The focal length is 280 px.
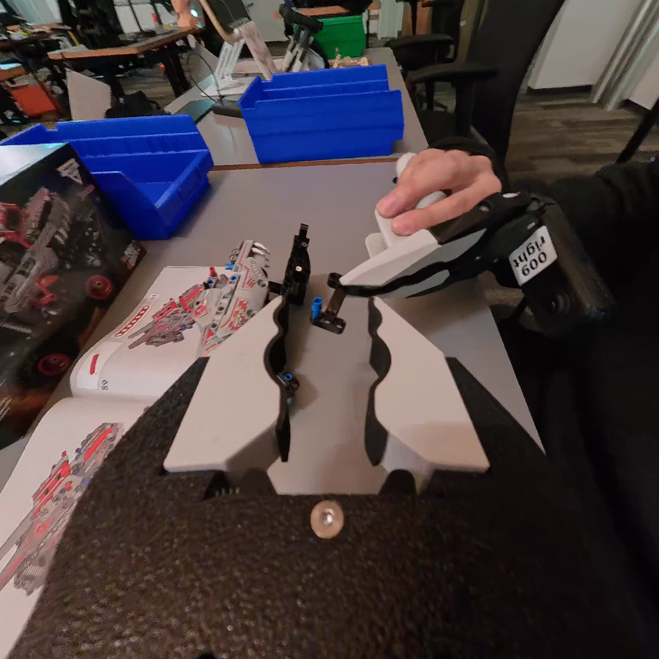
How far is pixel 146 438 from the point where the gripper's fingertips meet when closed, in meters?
0.10

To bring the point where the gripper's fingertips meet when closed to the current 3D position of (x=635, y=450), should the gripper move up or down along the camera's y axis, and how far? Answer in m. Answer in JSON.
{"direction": "down", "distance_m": 0.095}

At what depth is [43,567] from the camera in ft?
0.60

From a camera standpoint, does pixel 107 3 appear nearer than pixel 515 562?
No

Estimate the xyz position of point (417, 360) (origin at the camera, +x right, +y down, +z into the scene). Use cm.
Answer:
(3.0, 1.0, 9.3)

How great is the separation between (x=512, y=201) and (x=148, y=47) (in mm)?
3274

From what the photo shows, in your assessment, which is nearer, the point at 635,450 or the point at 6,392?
the point at 635,450

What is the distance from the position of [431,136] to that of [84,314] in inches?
48.61

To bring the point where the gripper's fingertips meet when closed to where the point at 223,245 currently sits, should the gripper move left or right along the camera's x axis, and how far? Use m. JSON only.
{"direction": "left", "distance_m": 0.152}

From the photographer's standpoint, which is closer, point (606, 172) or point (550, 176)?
point (606, 172)

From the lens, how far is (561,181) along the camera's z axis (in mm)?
285

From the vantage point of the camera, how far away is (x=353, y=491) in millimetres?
200

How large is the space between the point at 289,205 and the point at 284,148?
16.7 cm

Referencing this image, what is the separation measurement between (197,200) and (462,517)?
56.5cm

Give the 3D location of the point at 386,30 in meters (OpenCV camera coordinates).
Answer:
(0.863, -4.485, 4.150)

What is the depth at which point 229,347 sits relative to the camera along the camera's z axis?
0.10 metres

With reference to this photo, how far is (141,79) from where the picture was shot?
392.6cm

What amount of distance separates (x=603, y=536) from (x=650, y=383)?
10.6 cm

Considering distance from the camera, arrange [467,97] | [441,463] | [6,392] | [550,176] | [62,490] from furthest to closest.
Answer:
[550,176] > [467,97] > [6,392] > [62,490] > [441,463]

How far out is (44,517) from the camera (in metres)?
0.20

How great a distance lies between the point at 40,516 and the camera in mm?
200

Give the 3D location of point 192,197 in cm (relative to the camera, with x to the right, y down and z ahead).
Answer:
(-22.7, -21.9, 45.8)

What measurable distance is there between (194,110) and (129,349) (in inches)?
35.73

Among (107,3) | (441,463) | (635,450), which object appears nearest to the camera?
(441,463)

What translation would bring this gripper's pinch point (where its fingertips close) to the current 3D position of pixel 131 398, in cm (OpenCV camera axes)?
(-18.0, 7.7, 9.9)

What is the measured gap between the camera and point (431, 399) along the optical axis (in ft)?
0.26

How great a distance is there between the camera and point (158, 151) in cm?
49.6
